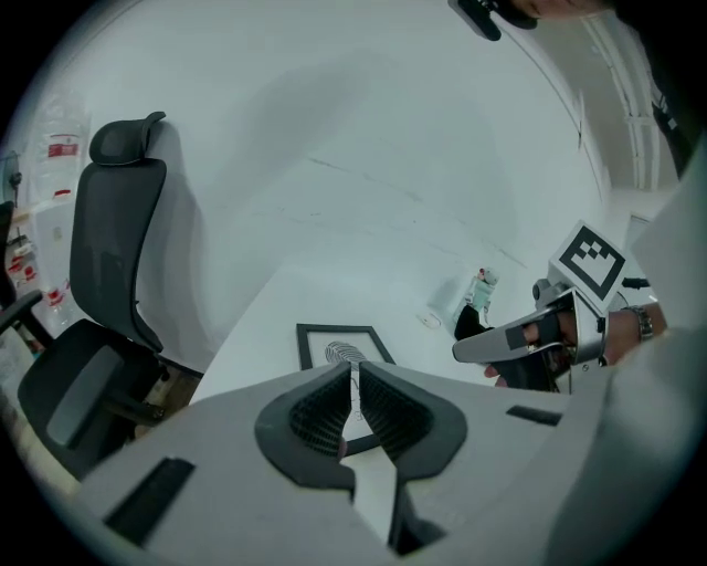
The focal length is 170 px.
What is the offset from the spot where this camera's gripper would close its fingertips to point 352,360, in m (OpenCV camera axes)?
(-0.011, 0.071, 0.136)

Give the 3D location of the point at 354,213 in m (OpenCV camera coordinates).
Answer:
(-0.002, -0.180, 0.427)

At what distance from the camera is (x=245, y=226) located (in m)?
0.397

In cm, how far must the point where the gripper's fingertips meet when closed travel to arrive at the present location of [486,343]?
11.4

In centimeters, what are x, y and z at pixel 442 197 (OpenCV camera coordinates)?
(26.1, -25.1, 43.4)

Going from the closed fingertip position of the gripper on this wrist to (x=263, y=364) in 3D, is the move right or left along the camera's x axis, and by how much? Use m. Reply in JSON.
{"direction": "left", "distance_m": 0.130}

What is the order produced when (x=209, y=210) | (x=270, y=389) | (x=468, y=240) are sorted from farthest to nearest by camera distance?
(x=468, y=240) → (x=209, y=210) → (x=270, y=389)

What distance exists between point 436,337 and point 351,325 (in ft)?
0.778

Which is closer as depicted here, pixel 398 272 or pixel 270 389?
pixel 270 389

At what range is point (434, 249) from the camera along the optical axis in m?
0.500

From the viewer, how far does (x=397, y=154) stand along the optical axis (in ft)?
1.220

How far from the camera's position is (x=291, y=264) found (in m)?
0.461

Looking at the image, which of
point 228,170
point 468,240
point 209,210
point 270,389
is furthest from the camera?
point 468,240

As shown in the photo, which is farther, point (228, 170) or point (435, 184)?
point (435, 184)

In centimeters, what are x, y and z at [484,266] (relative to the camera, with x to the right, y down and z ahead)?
(50.9, -5.6, 55.8)

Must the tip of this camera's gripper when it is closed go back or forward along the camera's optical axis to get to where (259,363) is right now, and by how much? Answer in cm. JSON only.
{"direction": "forward", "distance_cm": 8.1}

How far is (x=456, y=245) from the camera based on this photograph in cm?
50.5

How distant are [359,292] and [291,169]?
38.3 cm

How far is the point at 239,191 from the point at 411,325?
578 millimetres

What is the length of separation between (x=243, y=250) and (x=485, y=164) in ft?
2.634

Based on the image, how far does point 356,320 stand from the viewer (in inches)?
14.25

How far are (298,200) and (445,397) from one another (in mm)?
461

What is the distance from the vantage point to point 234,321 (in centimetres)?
51.1

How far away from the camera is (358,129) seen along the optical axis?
0.335 metres

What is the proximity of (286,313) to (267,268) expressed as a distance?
220mm

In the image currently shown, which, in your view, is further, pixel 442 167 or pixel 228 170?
pixel 442 167

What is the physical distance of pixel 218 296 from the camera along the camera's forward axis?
46.7 cm
